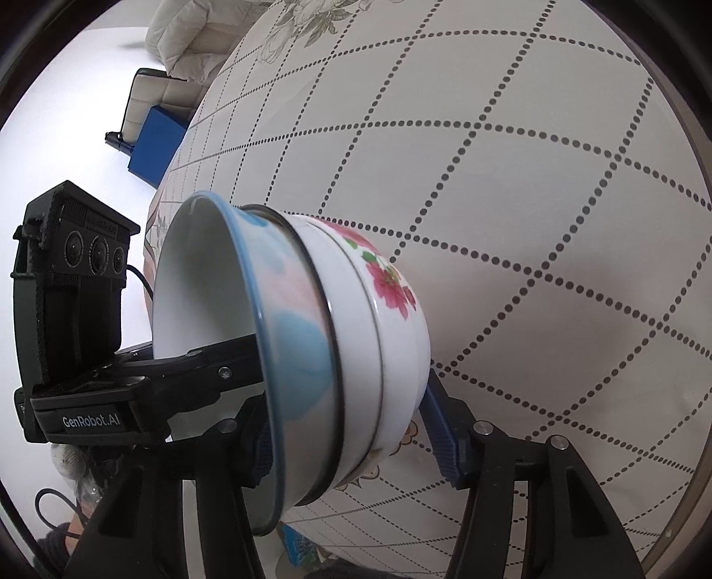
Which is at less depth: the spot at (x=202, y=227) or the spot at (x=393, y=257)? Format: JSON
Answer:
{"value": "spot at (x=202, y=227)"}
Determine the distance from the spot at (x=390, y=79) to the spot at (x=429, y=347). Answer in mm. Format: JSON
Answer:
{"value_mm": 132}
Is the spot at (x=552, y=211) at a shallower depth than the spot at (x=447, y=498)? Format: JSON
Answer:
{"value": true}
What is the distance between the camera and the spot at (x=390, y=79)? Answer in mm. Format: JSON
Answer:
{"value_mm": 106}
